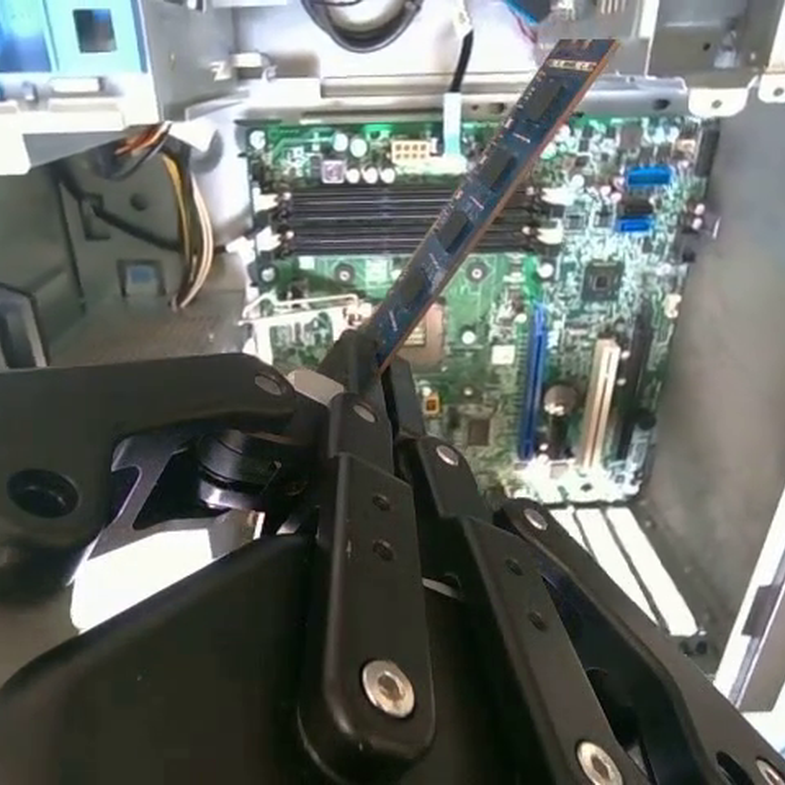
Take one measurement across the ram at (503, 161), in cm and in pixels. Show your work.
True size ≈ 8.3 cm
Endpoints: (371, 346), (592, 39)
Apparent size = sqrt((592 - 371)^2 + (346 - 39)^2) = 378 px
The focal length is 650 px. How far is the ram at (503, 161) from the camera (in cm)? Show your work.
Distance from the camera = focal length * true size / apparent size = 650 * 8.3 / 378 = 14.3 cm
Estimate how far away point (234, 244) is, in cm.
36.0
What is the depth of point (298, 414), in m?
0.118
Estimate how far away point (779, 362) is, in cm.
29.2
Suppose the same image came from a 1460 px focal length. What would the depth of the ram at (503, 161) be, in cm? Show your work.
Distance from the camera = focal length * true size / apparent size = 1460 * 8.3 / 378 = 32.1 cm
